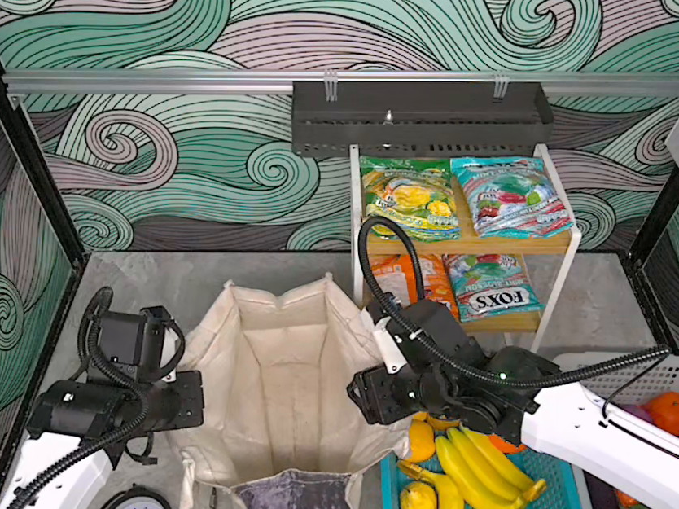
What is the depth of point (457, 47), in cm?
94.1
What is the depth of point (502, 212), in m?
0.775
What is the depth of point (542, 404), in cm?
52.2
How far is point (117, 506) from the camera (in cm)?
86.2
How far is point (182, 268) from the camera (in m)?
1.217
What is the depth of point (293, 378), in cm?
102.6
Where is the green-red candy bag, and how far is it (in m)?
(505, 196), 0.789 m
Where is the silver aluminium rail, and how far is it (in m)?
(436, 78), 0.964 m
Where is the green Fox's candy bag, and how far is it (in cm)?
(487, 286), 92.7 cm
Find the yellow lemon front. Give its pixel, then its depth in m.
(418, 502), 0.847 m
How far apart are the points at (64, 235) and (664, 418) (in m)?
1.144
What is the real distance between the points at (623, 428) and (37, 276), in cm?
103.9
